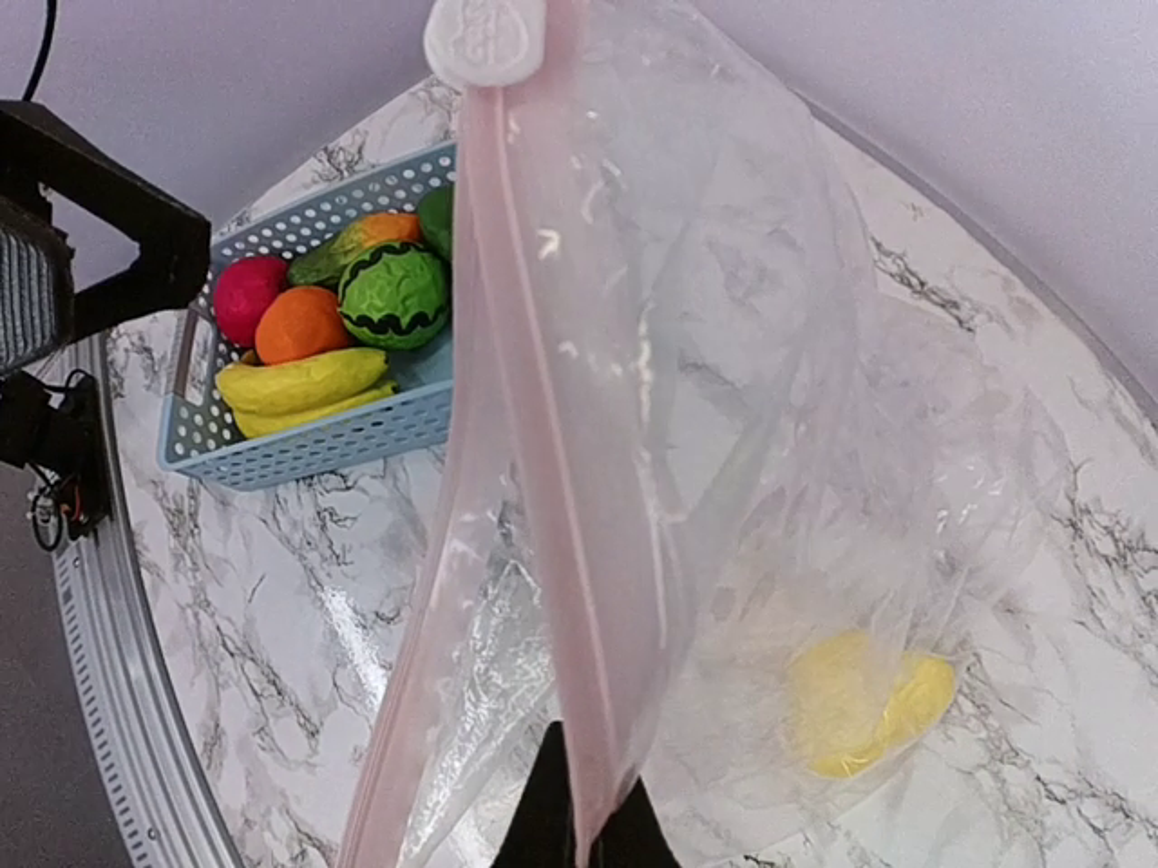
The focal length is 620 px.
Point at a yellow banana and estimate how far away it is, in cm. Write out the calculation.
Position in the image: (319, 380)
Endpoints: (301, 359), (305, 410)
Size in the image = sqrt((305 - 301)^2 + (410 - 359)^2) = 51 px
Actual size: about 3.4 cm
Distance from the camera = focal length * actual size / size in the image = 620 * 3.4 / 51 = 41.3 cm
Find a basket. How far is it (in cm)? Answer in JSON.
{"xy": [348, 199], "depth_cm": 44.9}
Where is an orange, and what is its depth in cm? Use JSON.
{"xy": [299, 326], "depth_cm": 41.3}
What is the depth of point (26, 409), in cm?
43.2
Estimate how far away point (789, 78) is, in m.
0.480
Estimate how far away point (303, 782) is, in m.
0.352
